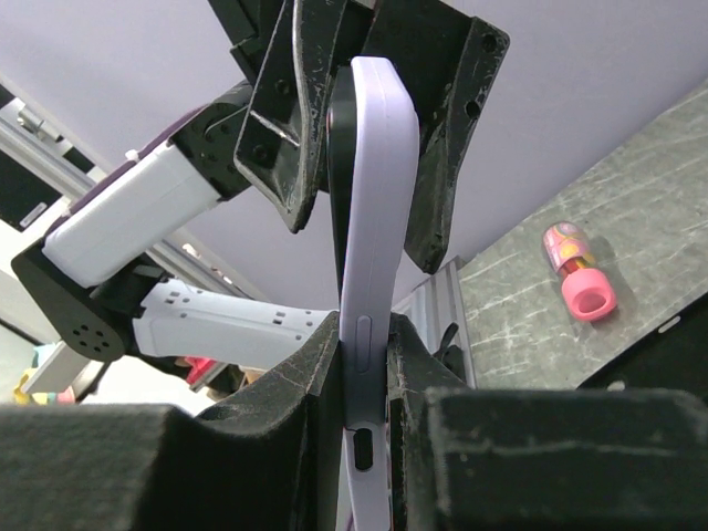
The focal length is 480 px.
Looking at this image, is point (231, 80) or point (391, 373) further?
point (231, 80)

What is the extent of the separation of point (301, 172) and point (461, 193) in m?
0.543

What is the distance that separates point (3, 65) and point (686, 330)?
34.70 inches

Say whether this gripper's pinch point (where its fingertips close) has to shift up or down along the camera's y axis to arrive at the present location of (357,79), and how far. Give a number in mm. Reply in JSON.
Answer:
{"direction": "up", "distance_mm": 60}

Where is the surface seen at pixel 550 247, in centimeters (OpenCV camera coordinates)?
(20.8, -1.9, 49.4)

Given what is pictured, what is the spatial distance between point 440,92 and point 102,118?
0.658 meters

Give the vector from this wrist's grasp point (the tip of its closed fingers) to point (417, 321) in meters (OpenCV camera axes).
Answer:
(0.088, 0.063, 0.545)

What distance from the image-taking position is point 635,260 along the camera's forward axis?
0.445 metres

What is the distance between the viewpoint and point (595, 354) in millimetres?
410

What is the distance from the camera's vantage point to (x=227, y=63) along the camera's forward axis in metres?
0.649

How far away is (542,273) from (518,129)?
20.6 cm

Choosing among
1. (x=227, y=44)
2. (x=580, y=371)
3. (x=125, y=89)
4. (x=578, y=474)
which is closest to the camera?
(x=578, y=474)

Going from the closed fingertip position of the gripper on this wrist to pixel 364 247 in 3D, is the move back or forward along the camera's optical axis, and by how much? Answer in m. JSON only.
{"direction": "back", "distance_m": 0.045}

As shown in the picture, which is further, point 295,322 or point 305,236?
point 305,236

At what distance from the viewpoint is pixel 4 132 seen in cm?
67.5

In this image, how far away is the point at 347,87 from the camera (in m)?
0.112

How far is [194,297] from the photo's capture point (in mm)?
470

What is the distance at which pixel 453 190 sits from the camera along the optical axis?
7.40 inches

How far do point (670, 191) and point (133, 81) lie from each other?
68.8 cm

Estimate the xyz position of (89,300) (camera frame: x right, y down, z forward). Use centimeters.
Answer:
(-22.9, 3.0, 43.3)

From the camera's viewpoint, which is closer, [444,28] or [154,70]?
[444,28]

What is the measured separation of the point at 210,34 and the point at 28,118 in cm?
32.1

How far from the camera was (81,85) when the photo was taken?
696 mm

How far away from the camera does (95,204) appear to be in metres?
0.384

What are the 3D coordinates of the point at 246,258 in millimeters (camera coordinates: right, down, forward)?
(-169, -12, 777)

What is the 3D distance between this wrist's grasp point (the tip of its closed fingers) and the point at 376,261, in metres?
0.047

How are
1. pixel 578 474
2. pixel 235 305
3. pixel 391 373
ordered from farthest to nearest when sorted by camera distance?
pixel 235 305
pixel 391 373
pixel 578 474
